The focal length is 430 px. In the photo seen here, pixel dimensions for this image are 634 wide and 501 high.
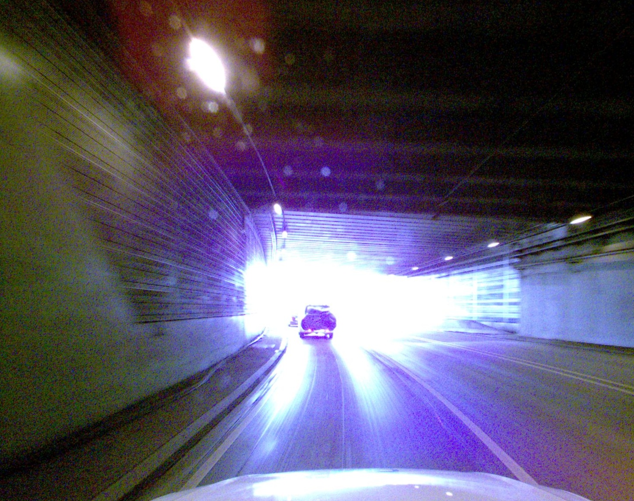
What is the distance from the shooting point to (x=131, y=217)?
22.4 feet

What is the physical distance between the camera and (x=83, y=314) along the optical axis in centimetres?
544

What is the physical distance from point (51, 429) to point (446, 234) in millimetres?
19041

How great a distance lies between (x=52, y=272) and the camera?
4953mm

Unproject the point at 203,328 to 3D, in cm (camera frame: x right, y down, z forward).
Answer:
(-264, 185, 1030)

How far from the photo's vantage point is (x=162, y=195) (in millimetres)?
8013

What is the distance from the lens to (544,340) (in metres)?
16.9

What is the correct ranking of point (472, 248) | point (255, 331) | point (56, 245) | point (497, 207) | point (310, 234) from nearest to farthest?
point (56, 245)
point (497, 207)
point (255, 331)
point (310, 234)
point (472, 248)

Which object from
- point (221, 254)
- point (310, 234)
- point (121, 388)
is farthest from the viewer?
point (310, 234)

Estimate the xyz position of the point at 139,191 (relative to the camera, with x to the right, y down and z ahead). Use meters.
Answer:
(-2.70, -0.85, 7.09)

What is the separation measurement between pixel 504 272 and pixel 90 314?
948 inches

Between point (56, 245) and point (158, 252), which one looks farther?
point (158, 252)

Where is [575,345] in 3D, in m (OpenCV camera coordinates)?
(9.50, 3.37, 14.49)

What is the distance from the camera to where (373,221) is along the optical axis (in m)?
18.5

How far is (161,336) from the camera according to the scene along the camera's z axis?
762 cm

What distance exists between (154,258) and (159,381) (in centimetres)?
209

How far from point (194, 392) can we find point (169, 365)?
0.84 metres

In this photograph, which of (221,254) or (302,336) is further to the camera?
(302,336)

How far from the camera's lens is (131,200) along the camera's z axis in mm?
6889

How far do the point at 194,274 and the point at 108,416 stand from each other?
4185 mm

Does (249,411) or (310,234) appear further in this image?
(310,234)

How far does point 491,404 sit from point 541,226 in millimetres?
14738

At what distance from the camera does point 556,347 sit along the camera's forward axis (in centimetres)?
1411
